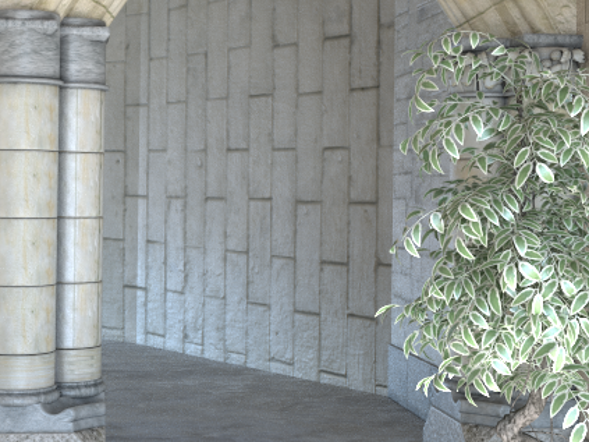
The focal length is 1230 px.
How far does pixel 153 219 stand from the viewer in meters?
9.00

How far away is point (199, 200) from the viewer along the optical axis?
8.54 m

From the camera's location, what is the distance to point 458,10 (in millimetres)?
4663

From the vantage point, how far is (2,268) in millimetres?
4146

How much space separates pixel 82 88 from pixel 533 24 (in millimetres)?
1650

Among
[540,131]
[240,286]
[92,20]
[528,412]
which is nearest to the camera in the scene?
[540,131]

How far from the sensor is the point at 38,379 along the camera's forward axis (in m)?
4.19

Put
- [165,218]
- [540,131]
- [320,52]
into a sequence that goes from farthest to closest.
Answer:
1. [165,218]
2. [320,52]
3. [540,131]

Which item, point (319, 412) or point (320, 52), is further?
point (320, 52)

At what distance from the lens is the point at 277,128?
7.86m

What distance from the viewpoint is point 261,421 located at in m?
6.23

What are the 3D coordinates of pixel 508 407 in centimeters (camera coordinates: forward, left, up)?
(447, -76, -66)

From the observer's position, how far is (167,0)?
348 inches

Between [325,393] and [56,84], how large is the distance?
134 inches

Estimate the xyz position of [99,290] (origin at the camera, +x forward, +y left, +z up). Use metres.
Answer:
(4.43, 0.70, -0.25)

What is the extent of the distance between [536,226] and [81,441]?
1.85 metres

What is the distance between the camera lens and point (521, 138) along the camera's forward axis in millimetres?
3151

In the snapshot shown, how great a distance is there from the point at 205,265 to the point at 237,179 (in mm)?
697

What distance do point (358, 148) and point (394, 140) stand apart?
0.32m

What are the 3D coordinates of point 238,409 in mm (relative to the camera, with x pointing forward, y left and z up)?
(6567, 298, -992)

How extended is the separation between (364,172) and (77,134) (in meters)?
3.13

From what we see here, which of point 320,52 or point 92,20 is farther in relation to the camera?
point 320,52
